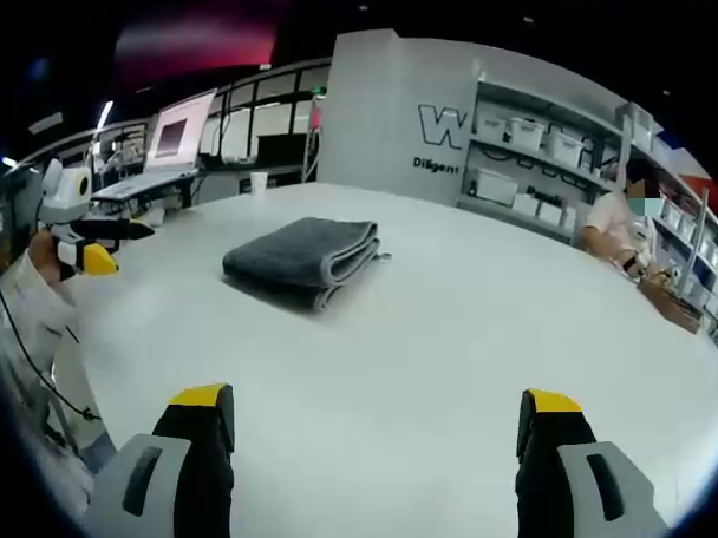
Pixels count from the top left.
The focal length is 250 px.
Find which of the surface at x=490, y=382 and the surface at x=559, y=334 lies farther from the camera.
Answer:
the surface at x=559, y=334
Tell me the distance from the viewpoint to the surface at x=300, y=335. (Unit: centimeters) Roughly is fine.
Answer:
24 cm
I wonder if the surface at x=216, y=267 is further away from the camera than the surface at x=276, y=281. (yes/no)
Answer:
yes
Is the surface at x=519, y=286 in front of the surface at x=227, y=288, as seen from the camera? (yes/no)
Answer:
no
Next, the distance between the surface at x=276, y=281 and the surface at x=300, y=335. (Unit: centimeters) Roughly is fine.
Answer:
9 cm
